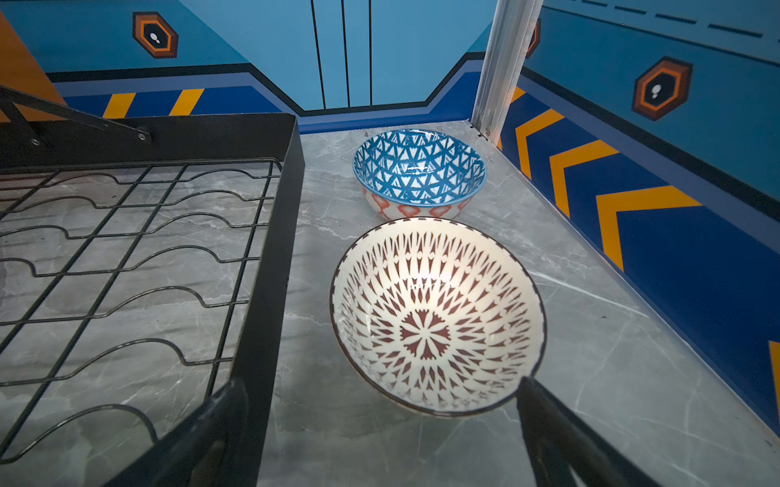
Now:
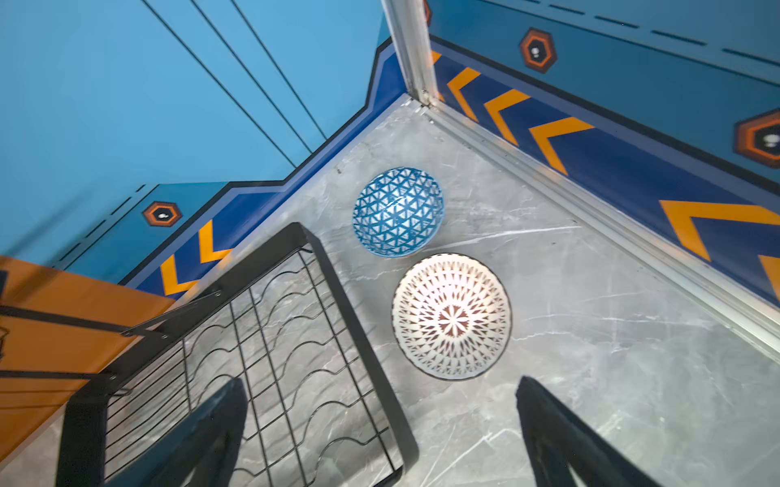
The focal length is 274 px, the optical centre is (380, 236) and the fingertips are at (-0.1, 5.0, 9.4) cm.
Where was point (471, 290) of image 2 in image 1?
[472, 304]
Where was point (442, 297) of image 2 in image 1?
[423, 295]
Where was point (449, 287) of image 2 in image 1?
[439, 287]
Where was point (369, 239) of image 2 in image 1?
[371, 171]
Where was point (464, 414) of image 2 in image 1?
out of view
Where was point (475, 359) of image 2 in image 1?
[440, 399]
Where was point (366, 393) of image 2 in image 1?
[226, 358]
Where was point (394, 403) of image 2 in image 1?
[261, 407]
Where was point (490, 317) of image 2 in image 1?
[489, 353]
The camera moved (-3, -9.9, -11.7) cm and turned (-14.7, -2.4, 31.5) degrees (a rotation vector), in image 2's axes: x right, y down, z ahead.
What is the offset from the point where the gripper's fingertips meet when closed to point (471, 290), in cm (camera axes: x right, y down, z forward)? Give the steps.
Same point in image 1: (472, 304)
Lens distortion: small
Without the rotation = (472, 304) rotated by (14.7, 2.4, -31.5) degrees = (487, 175)
Parallax in y = 175 - 290 = -115 px
Pixels from centre = 175 - 236 = -61 px
Depth = (focal length × move down - pixels from centre × move ahead) / parallax = (274 × (-9.9) - (-61) × (-11.7)) / (-115) = (-2712.6 - 713.7) / (-115) = -3426.3 / (-115) = 29.8 cm
Right of the camera ≈ 9.9 cm
Down from the camera ≈ 5.5 cm
From the fingertips = (right, down, depth) - fingertips = (9.9, 5.5, 29.8) - (-0.1, 5.0, 9.4) = (10.0, 0.5, 20.4) cm
Between the fingers? no
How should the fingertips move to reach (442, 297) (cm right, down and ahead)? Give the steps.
Same point in image 1: (423, 295)
Lens distortion: small
Without the rotation = (423, 295) rotated by (14.7, 2.4, -31.5) degrees = (440, 193)
Parallax in y = 193 - 297 = -104 px
Pixels from centre = 193 - 236 = -43 px
Depth = (focal length × move down - pixels from centre × move ahead) / parallax = (274 × (-9.9) - (-43) × (-11.7)) / (-104) = (-2712.6 - 503.1) / (-104) = -3215.7 / (-104) = 30.9 cm
Right of the camera ≈ 7.0 cm
Down from the camera ≈ 6.5 cm
From the fingertips = (right, down, depth) - fingertips = (7.0, 6.5, 30.9) - (-0.1, 5.0, 9.4) = (7.1, 1.5, 21.5) cm
Between the fingers? no
